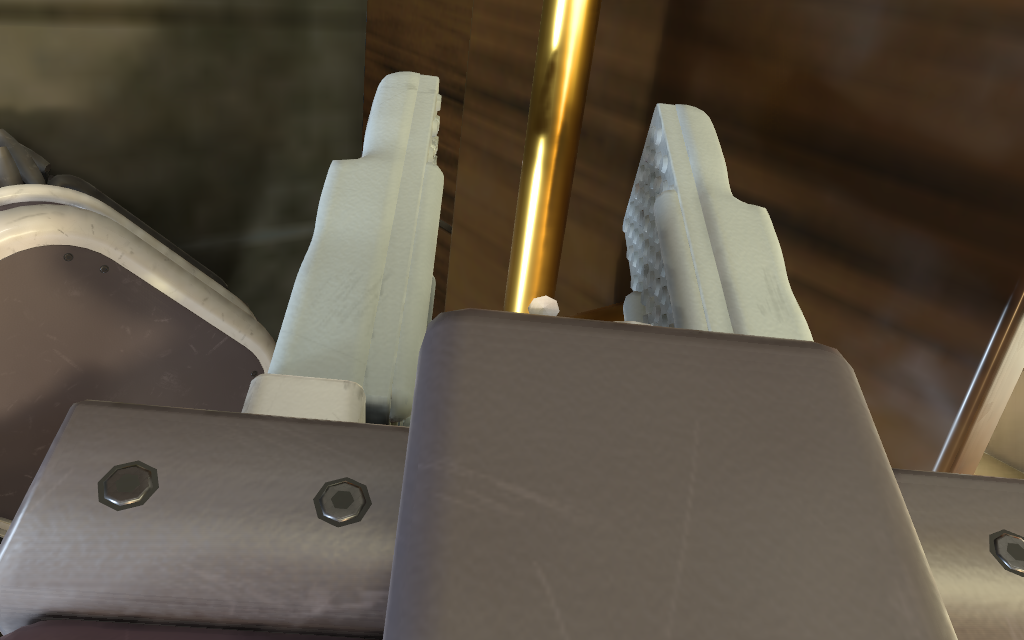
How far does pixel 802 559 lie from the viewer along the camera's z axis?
0.046m

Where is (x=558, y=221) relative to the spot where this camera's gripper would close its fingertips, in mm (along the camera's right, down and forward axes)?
(6, 10, 28)

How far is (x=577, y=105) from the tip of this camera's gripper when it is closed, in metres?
0.023

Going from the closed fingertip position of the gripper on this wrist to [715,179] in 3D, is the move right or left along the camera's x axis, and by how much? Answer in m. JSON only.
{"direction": "right", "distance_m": 0.028}

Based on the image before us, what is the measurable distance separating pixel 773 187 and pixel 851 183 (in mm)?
19

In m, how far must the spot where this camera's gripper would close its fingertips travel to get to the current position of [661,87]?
0.061

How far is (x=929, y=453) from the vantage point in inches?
6.48

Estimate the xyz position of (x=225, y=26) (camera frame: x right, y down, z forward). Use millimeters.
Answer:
(-356, -365, 1006)

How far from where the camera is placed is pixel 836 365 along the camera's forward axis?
0.057m

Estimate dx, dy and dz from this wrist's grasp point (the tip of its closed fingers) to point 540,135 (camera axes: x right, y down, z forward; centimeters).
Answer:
(0.1, -0.8, 1.9)

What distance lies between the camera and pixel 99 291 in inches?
31.63

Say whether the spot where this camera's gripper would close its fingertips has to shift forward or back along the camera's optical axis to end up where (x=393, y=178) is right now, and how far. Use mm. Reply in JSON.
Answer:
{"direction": "back", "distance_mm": 37}

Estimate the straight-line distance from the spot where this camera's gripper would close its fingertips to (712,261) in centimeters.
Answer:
5.2

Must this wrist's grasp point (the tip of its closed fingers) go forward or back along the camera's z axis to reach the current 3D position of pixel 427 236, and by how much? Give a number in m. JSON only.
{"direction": "back", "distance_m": 0.042}

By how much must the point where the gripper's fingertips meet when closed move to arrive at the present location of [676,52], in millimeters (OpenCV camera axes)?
(35, -33, 40)

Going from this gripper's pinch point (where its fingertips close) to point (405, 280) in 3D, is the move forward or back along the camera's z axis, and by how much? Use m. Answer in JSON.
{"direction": "back", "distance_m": 0.050}

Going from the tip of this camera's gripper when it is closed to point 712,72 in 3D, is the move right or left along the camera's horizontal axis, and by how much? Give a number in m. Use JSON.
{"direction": "right", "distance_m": 0.042}

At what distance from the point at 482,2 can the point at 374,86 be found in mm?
805

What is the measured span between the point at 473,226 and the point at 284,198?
0.943 meters

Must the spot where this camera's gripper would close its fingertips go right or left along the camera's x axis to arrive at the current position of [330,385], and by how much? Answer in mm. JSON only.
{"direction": "left", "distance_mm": 25}
